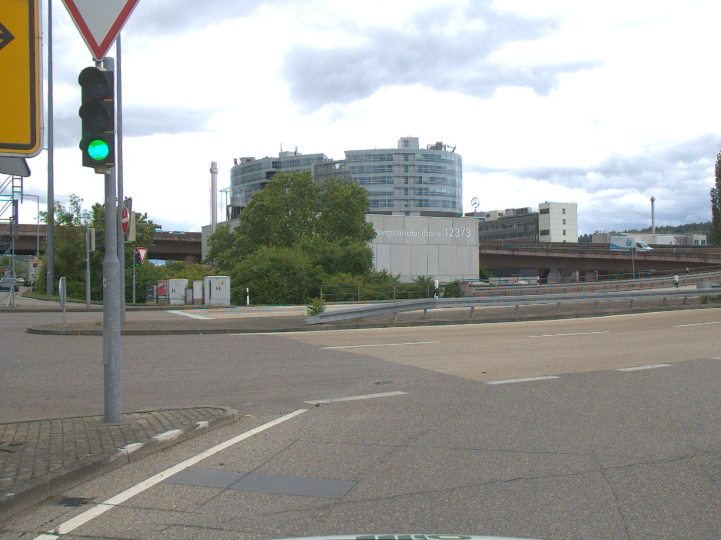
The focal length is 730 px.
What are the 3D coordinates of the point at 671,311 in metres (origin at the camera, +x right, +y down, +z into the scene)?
(11.80, 1.50, 27.33)

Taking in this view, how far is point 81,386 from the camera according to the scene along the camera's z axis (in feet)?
34.6

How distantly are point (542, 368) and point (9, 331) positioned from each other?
1532 cm

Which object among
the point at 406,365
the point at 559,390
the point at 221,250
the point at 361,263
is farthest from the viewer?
the point at 221,250

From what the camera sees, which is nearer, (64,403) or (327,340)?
(64,403)

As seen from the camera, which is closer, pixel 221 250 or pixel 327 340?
pixel 327 340

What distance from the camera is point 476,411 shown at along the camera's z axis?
8.48 m

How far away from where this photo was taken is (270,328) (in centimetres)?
2037

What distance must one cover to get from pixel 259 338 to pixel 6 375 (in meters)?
7.27

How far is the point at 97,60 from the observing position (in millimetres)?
7266

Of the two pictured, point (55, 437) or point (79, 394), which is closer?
point (55, 437)

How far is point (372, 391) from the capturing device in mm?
9994

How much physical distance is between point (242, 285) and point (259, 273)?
1694mm

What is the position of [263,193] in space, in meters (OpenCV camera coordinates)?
(-10.32, -7.81, 77.95)

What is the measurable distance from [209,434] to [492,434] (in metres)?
2.78

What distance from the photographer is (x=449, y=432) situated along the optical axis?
736 centimetres

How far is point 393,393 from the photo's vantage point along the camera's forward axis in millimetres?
9823

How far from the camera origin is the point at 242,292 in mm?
47208

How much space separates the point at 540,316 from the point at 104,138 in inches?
800

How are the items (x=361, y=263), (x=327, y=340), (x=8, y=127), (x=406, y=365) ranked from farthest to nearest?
(x=361, y=263), (x=327, y=340), (x=406, y=365), (x=8, y=127)

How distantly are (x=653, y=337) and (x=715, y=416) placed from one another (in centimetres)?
1078

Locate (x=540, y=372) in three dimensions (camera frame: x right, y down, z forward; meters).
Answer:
(2.94, 1.61, 11.88)

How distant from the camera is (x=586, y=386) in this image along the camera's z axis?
34.1 ft
